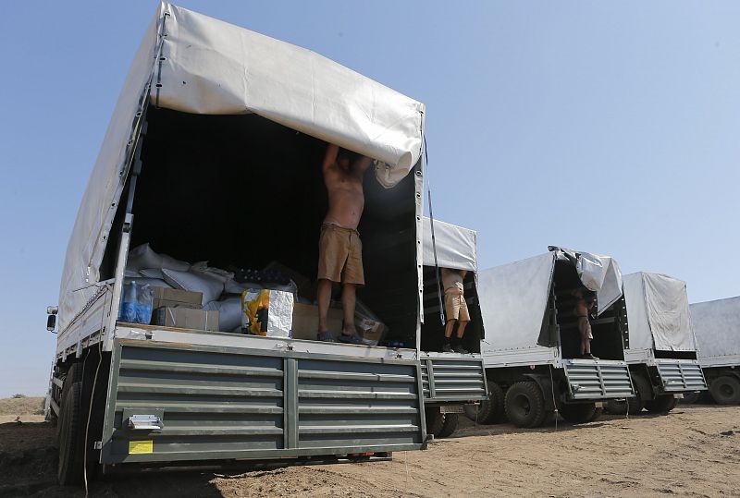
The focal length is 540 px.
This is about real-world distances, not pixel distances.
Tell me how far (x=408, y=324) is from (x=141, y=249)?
8.19 ft

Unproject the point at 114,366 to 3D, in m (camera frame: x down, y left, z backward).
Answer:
(0.59, 1.29, -2.75)

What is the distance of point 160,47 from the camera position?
10.3 ft

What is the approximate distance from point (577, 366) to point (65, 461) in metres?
8.17

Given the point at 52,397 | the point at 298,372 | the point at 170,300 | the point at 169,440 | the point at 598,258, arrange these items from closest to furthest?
the point at 169,440 → the point at 298,372 → the point at 170,300 → the point at 52,397 → the point at 598,258

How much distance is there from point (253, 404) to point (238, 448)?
0.25 m

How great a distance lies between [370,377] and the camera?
3.69m

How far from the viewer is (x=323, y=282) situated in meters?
4.37

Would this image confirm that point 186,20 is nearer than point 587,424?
Yes

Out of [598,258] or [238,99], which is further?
[598,258]

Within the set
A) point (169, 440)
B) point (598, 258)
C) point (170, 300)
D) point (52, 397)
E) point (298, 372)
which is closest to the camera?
point (169, 440)

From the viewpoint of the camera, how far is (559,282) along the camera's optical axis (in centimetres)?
1142

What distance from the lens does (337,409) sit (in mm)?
3457

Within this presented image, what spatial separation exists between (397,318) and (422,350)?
3.31 m

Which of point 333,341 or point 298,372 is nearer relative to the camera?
point 298,372

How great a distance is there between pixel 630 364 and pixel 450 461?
23.7ft

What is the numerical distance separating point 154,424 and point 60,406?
244cm

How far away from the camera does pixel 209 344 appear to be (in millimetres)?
3117

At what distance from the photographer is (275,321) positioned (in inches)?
143

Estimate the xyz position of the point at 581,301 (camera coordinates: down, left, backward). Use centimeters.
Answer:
(107, -427, -1098)

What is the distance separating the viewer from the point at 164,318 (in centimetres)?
361

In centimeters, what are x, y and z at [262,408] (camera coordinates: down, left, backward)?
(93, 63, -315)

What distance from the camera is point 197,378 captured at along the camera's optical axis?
118 inches
